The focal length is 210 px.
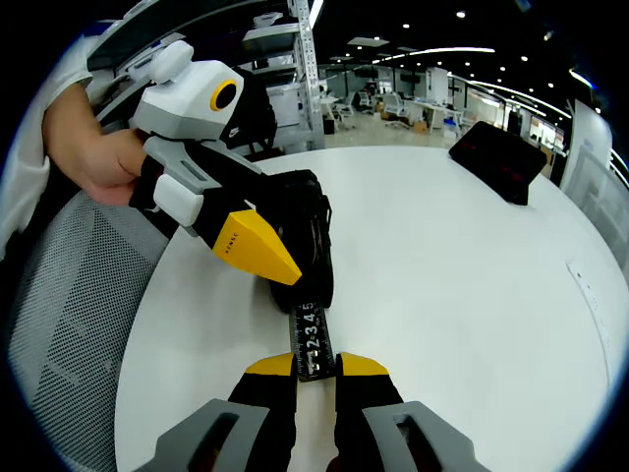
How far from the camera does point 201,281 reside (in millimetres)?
189

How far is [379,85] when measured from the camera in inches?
158.57

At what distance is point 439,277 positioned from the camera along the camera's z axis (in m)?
0.164

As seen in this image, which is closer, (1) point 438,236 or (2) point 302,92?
(1) point 438,236

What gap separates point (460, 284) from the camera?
15.5cm

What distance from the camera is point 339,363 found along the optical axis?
0.096m

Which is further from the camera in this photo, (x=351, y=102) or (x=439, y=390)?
(x=351, y=102)

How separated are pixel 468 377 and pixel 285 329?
0.143 meters

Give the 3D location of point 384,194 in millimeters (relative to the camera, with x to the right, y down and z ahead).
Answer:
(92, -76, 271)

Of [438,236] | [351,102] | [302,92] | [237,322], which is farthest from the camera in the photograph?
[351,102]

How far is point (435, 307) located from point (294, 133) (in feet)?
3.304

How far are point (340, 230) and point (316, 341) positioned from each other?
134mm

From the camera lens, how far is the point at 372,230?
0.217 meters

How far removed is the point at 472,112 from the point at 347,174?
540.6 cm

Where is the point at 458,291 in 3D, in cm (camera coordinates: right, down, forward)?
(12.3, 3.7, 15.1)

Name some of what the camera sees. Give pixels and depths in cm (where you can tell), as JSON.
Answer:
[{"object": "case", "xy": [303, 231], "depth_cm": 13.3}, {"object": "mesh chair", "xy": [69, 296]}]

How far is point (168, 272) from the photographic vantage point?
0.203 m

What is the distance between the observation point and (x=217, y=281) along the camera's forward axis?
18.7 centimetres
